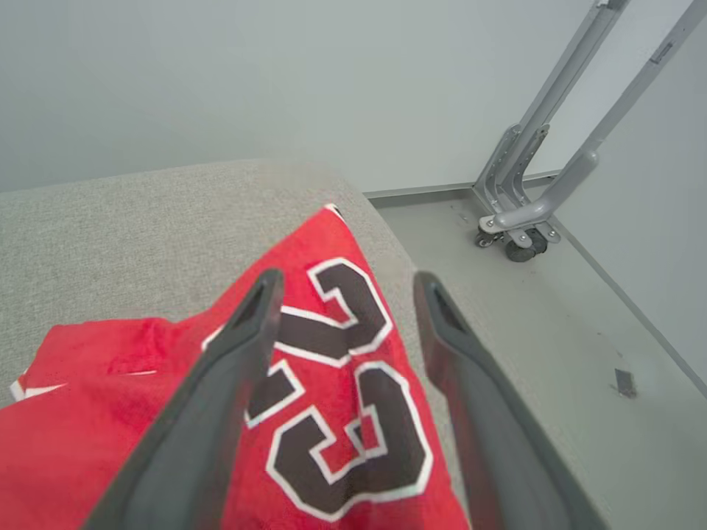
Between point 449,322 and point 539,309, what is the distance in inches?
29.32

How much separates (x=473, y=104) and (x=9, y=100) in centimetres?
70.9

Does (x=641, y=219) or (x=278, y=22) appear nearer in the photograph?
(x=278, y=22)

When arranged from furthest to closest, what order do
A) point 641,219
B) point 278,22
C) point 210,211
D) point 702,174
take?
point 641,219, point 702,174, point 278,22, point 210,211

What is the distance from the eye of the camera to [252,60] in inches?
19.11

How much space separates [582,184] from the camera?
0.74 meters

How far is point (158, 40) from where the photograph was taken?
428 millimetres

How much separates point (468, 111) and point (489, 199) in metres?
0.24

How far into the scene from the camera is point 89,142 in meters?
0.49

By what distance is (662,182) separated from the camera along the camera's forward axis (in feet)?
2.00

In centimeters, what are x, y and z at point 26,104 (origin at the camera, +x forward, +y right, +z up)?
(42.5, -40.9, 20.1)

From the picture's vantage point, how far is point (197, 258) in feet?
0.82

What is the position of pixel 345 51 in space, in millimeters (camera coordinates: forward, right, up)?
(519, -12, 314)

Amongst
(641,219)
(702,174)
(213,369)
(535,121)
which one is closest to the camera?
(213,369)

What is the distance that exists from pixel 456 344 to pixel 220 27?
519mm

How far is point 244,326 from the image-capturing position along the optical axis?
0.09 metres

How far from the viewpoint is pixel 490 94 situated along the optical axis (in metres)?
0.67

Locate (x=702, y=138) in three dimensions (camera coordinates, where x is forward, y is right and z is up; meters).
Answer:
(0.545, 0.552, 0.200)

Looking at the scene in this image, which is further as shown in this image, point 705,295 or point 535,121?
point 535,121

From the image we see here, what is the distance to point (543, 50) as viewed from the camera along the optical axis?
24.81 inches

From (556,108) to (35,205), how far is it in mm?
843

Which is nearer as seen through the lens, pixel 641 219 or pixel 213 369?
pixel 213 369

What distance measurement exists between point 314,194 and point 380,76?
0.35m
